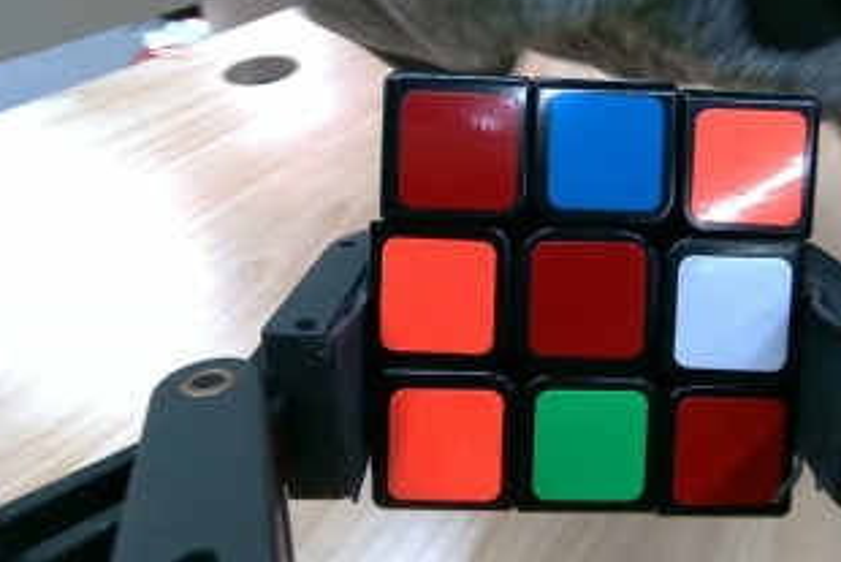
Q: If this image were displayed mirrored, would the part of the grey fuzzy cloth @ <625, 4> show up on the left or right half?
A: Left
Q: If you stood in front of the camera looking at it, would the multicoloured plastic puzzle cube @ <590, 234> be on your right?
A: No
